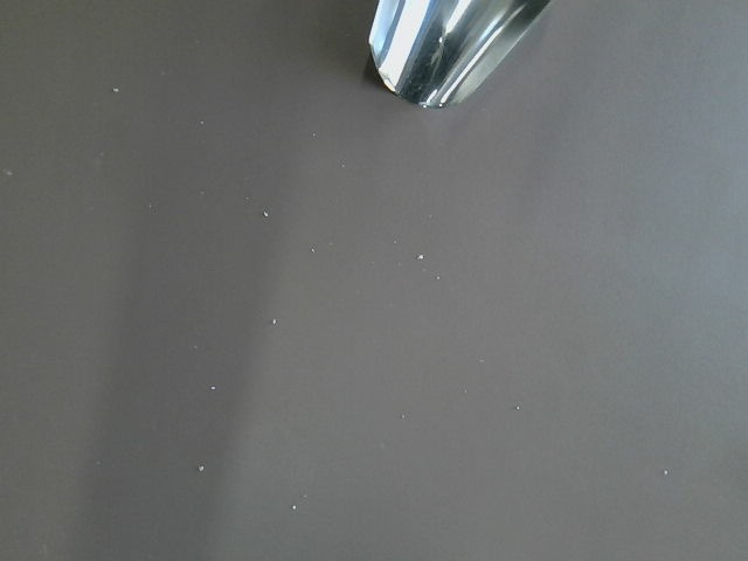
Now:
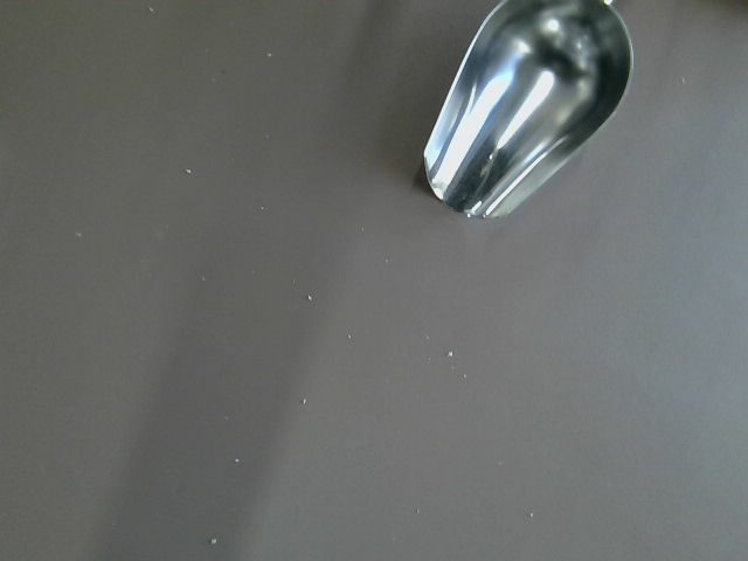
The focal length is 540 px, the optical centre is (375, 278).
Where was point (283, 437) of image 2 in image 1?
[254, 356]
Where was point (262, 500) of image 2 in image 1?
[244, 422]
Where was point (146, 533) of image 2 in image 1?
[133, 471]
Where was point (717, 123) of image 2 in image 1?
out of view
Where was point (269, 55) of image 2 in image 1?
out of view
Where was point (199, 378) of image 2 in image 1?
[154, 309]
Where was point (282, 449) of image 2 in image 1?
[255, 368]
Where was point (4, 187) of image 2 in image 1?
out of view
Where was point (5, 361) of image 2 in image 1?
out of view
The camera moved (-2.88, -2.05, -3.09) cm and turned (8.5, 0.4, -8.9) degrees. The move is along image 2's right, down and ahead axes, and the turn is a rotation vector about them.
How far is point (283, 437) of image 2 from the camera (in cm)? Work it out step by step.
Same point in image 1: (254, 356)
Lens distortion: small
With the camera's turn undone = (254, 356) rotated by (-8.5, -0.4, 8.9) degrees = (229, 419)
Parallax in x = 229 - 283 = -54 px
Pixels from centre = 229 - 375 = -146 px
Depth = (focal length * move right - pixels from centre * move ahead) / parallax = (540 * (-2.88) - (-146) * (-3.09)) / (-54) = (-1555.2 - 451.14) / (-54) = -2006.34 / (-54) = 37.2 cm
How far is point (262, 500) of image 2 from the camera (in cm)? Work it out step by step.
Same point in image 1: (244, 422)
Lens distortion: small
With the camera's turn undone = (244, 422) rotated by (-8.5, -0.4, 8.9) degrees = (205, 488)
Parallax in x = 205 - 262 = -57 px
Pixels from centre = 205 - 375 = -170 px
Depth = (focal length * move right - pixels from centre * move ahead) / parallax = (540 * (-2.88) - (-170) * (-3.09)) / (-57) = (-1555.2 - 525.3) / (-57) = -2080.5 / (-57) = 36.5 cm
